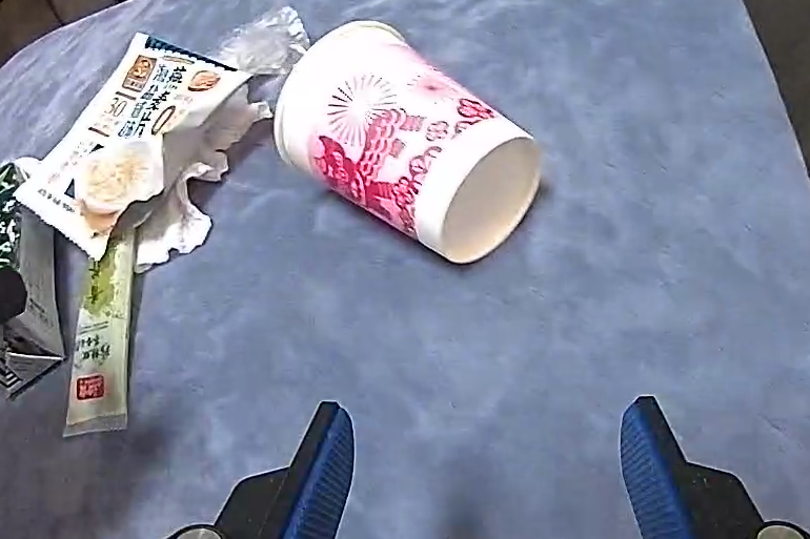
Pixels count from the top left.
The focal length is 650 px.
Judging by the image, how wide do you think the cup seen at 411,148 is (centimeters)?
Looks like 5.5 cm.

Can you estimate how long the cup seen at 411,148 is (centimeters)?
Approximately 10.2 cm.

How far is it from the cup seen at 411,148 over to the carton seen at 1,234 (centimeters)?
I get 20.8 cm.

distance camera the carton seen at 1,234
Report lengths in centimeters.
It's 24.4 cm away.

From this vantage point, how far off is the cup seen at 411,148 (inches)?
That's 8.2 in.

